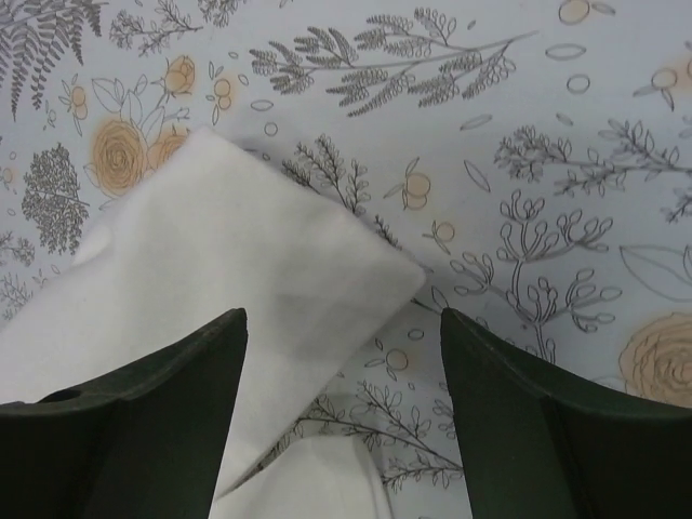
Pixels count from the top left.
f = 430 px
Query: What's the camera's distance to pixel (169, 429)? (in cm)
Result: 8.5 cm.
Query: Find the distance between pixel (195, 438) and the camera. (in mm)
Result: 99 mm.
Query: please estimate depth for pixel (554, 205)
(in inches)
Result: 5.6 in.
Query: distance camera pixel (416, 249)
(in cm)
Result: 16.3 cm.
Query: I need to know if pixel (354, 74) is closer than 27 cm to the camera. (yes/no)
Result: Yes.
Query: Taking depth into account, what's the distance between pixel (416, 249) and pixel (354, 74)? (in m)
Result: 0.072 m.
